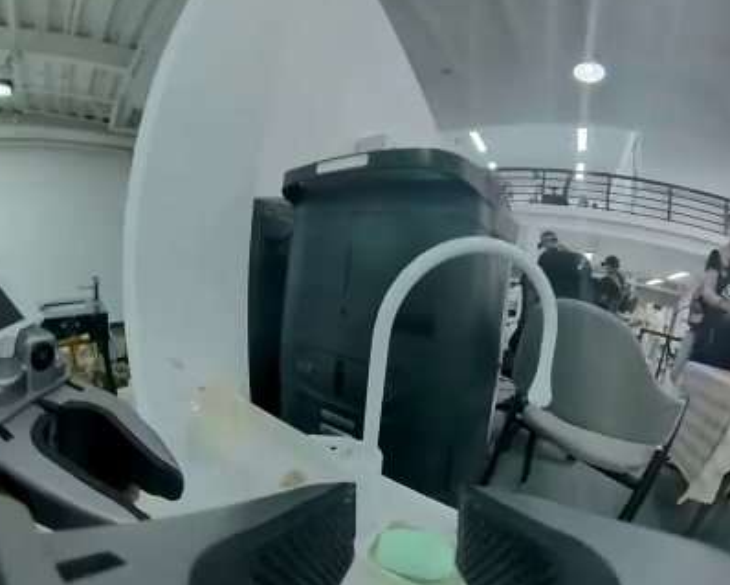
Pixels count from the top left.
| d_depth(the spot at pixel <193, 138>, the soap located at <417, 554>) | 29.6 centimetres |
